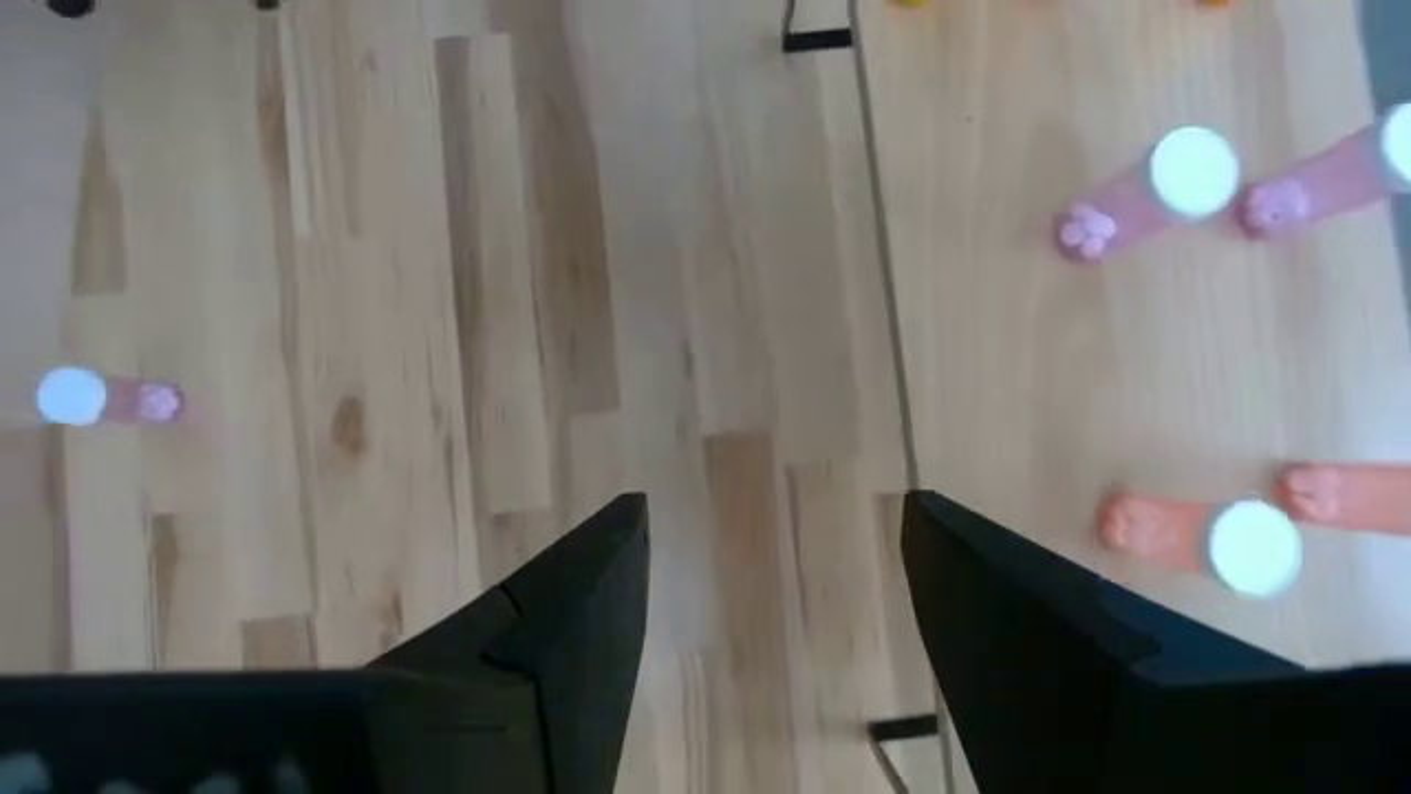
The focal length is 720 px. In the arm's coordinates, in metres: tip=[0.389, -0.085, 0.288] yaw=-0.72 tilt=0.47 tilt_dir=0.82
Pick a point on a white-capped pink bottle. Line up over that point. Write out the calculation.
White-capped pink bottle: pixel (84, 398)
Spot straight below the gripper: (731, 491)
Offset right in the image ≈ -0.308 m
Offset up in the image ≈ 0.043 m
Image right, in the arm's axes = (cos(yaw), sin(yaw)) = (cos(-0.72), sin(-0.72)) = (0.752, -0.659)
Image up, in the arm's axes = (-sin(yaw), cos(yaw)) = (0.659, 0.752)
Move = offset right × image right + offset up × image up = -0.308 × (0.752, -0.659) + 0.043 × (0.659, 0.752) = (-0.203, 0.235) m
Target = tip + move = (0.389, -0.085) + (-0.203, 0.235) = (0.186, 0.150) m
Distance to move = √((-0.203)² + 0.235²) = 0.311 m
Lined up before the move (within 0.02 m)? 0.311 ≥ 0.02, so no
